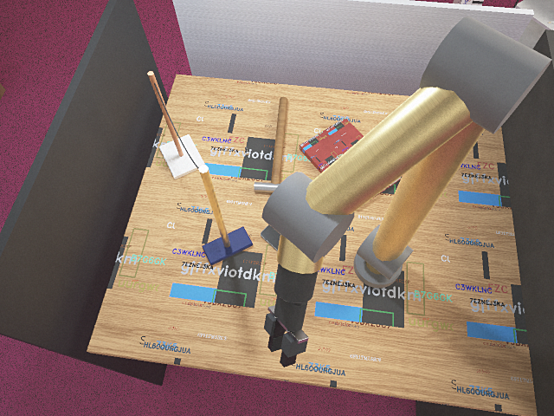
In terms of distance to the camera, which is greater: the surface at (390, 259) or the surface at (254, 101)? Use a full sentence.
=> When the surface at (390, 259) and the surface at (254, 101) are compared by camera distance, the farther is the surface at (254, 101).
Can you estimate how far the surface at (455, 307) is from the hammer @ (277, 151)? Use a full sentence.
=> The direct distance between the hammer @ (277, 151) and the surface at (455, 307) works out to 23.6 inches.
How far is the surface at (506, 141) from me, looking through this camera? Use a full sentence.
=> The surface at (506, 141) appears at a camera distance of 46.9 inches.
